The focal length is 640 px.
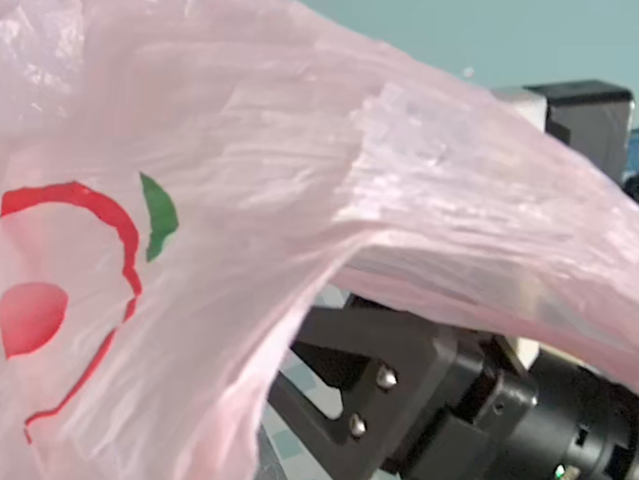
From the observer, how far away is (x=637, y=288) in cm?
14.4

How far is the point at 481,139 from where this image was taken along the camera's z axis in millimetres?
139

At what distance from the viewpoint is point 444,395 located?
23.0cm

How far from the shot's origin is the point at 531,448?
24.7 centimetres

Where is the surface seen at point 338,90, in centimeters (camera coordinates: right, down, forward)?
(0.2, -2.7, 13.6)

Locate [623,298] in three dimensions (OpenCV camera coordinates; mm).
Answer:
(54, 11, 145)

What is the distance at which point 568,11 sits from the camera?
659 mm

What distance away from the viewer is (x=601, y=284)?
0.471 ft

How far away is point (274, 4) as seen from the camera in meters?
0.151

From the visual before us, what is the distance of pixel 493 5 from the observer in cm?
67.7

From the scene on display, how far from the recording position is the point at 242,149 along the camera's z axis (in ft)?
0.423

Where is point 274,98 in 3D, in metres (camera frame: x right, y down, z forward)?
(-0.010, -0.027, 0.135)
